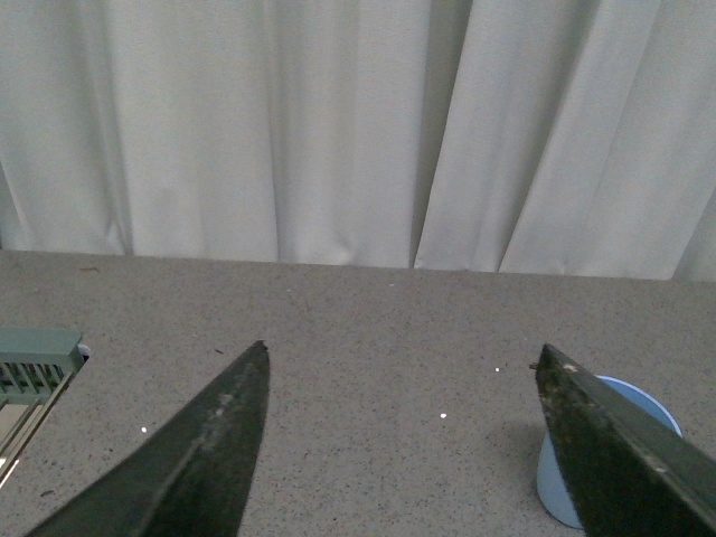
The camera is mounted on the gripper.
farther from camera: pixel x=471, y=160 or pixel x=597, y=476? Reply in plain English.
Pixel x=471, y=160 is deeper.

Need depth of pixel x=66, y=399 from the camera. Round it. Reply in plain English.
42 centimeters or so.

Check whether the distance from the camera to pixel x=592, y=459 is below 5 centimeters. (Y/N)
N

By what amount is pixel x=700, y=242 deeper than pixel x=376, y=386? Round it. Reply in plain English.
I'd say 19 centimeters.

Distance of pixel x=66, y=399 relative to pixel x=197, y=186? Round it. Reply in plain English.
About 29 centimeters, straight-line.

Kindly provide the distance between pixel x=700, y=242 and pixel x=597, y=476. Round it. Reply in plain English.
Roughly 73 centimeters.

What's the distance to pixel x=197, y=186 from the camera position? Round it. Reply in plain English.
Depth: 57 centimeters.

